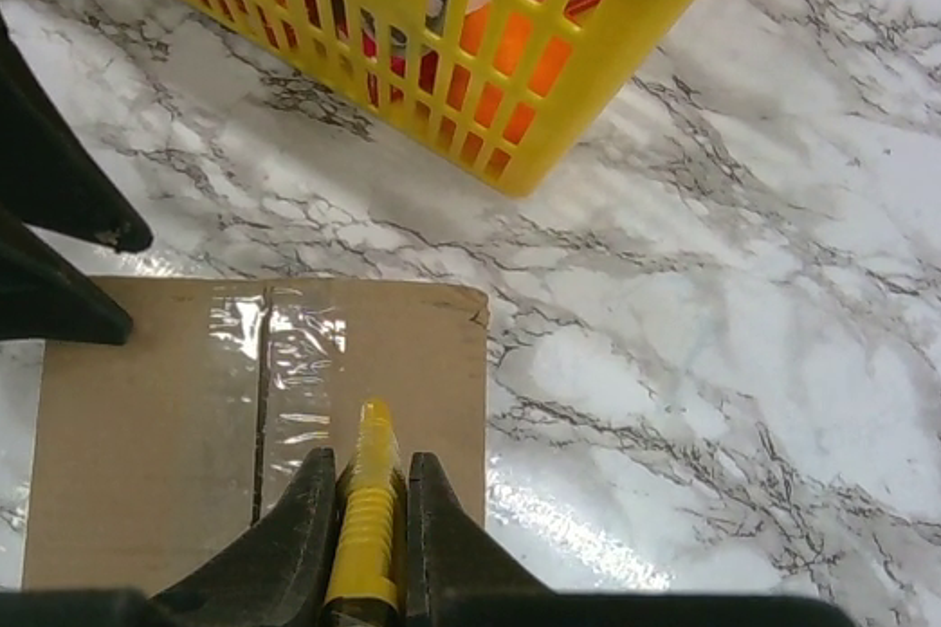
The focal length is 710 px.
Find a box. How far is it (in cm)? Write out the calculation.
Pixel: (173, 435)
Edge pixels: (36, 434), (481, 438)
Span in pixels = √((481 − 36)² + (438 − 434)²) = 445 px
True span ≈ 16.1 cm
Depth = focal length × true span ÷ span in pixels = 710 × 16.1 ÷ 445 = 25.7 cm
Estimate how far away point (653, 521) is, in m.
0.358
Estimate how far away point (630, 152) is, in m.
0.389
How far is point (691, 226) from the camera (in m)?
0.383
